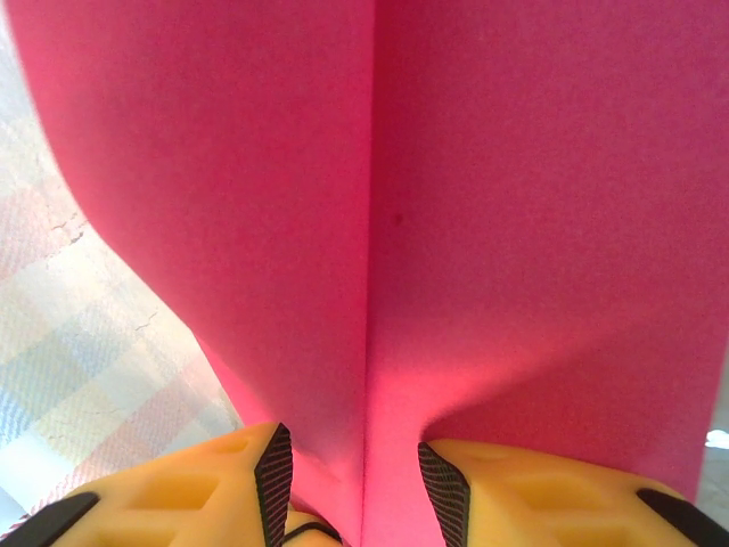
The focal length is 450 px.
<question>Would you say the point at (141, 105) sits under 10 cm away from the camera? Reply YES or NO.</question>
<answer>YES</answer>
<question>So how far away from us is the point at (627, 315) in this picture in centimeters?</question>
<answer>5.6 cm</answer>
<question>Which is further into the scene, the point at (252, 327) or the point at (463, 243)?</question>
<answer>the point at (252, 327)</answer>
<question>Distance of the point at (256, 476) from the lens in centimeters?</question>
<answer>6.9 cm</answer>
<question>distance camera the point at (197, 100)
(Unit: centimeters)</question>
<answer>6.5 cm</answer>
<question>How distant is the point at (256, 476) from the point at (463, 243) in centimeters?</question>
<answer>4.7 cm</answer>
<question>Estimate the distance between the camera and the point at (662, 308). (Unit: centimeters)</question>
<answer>5.4 cm</answer>
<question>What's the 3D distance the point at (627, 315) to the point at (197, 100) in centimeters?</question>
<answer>6.5 cm</answer>
